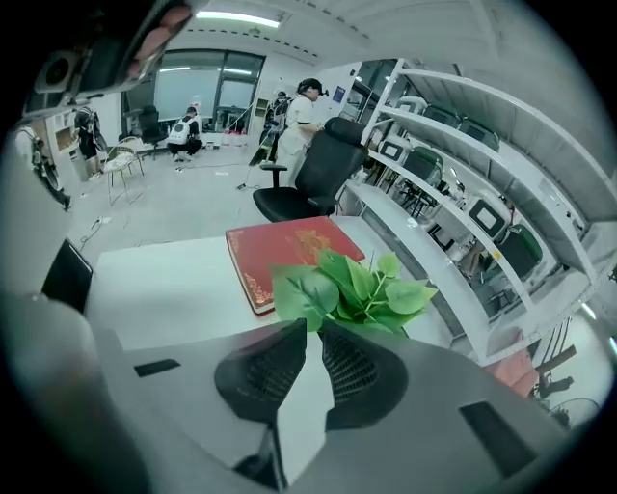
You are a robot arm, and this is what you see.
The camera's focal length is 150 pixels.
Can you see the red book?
Yes.

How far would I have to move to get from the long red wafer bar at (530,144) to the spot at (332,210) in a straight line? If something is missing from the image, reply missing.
missing

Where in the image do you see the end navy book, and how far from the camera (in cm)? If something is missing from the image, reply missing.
missing

